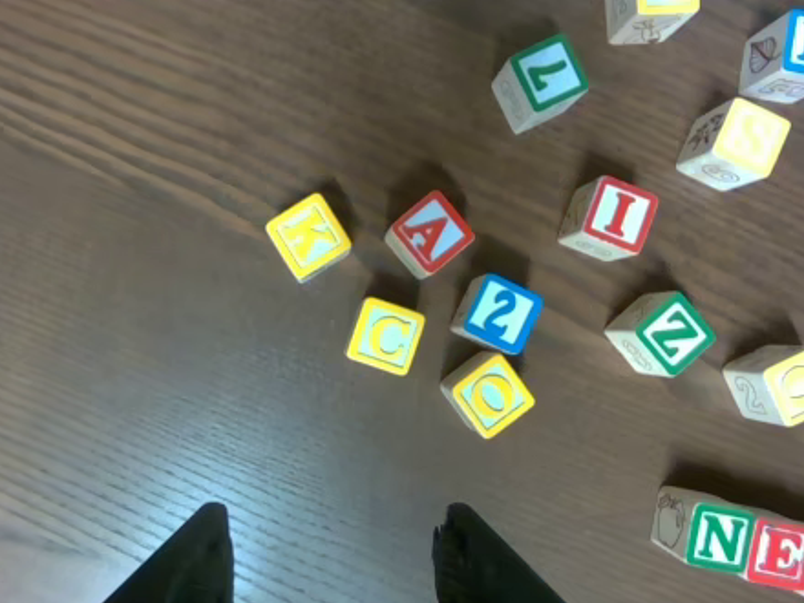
Please say distance from gripper finger tip until the green-faced cube at (541, 83). Round it. Reply in plain English. Answer: The fingertips are 0.25 meters from the green-faced cube at (541, 83).
Please say distance from gripper finger tip until the blue-framed block at (793, 64). Round it. Reply in plain English. Answer: The fingertips are 0.33 meters from the blue-framed block at (793, 64).
Please say distance from gripper finger tip until the yellow block at (307, 232). Round it. Reply in plain English. Answer: The fingertips are 0.19 meters from the yellow block at (307, 232).
